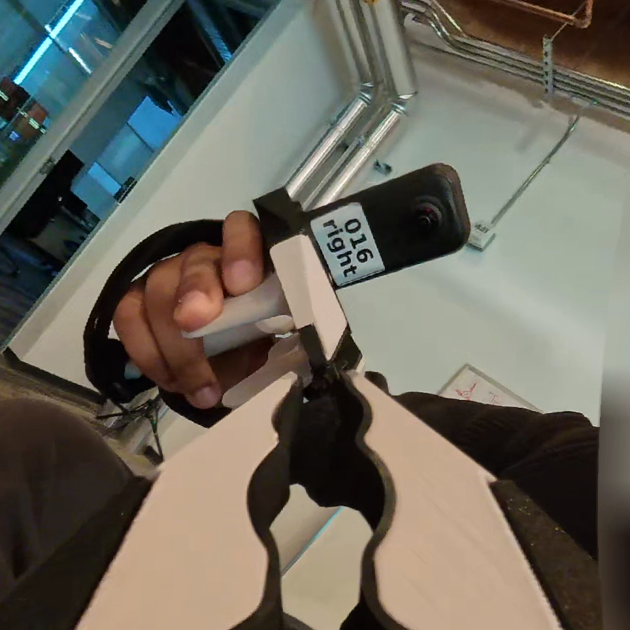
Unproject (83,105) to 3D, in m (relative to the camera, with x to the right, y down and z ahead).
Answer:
(-1.427, -1.213, 3.724)

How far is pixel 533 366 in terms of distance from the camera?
8.104ft

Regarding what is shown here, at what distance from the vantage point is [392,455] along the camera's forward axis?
97 mm

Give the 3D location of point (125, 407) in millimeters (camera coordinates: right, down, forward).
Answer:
(-1057, 566, 2961)

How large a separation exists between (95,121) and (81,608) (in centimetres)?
527.7

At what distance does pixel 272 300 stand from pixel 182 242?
0.335ft

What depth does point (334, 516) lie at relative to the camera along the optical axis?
2.46 meters

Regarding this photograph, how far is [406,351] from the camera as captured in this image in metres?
2.73

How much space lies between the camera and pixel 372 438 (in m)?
0.10

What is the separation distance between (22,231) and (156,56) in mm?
1763

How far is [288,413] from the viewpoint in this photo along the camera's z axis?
0.12m

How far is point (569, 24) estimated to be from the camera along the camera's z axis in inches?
112.40

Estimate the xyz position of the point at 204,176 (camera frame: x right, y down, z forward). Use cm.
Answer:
(-59.0, -68.7, 314.5)

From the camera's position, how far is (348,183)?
3.22 m

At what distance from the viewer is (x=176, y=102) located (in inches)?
190.96
